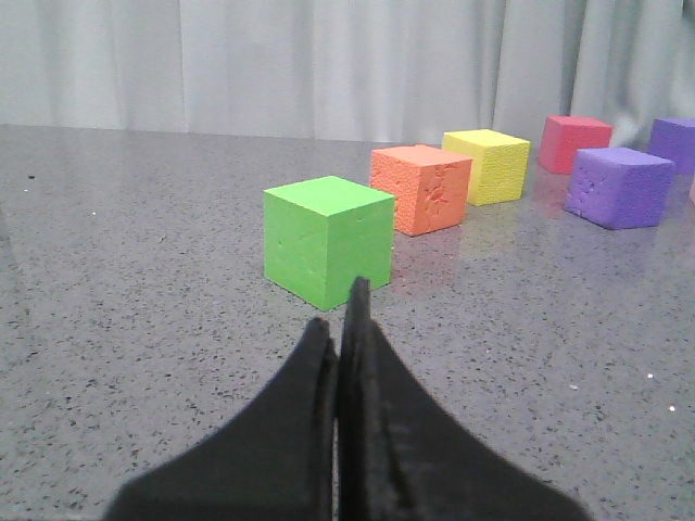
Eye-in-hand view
is the spot at pixel (513, 119) more distant from the lens than the spot at pixel (151, 449)
True or false?
true
What distance separates the spot at pixel (678, 354) from the spot at pixel (568, 318) in inches?
2.3
The spot at pixel (513, 119) and the spot at pixel (390, 502): distance in inches?
30.1
Give me the range from the camera to the spot at pixel (390, 502). Answer in inches.
2.5
Determine the distance from the spot at pixel (81, 289) to the spot at pixel (491, 43). Answer in inches.
24.3
which one closer to camera, the spot at pixel (491, 43) or the spot at pixel (81, 289)?
spot at pixel (81, 289)
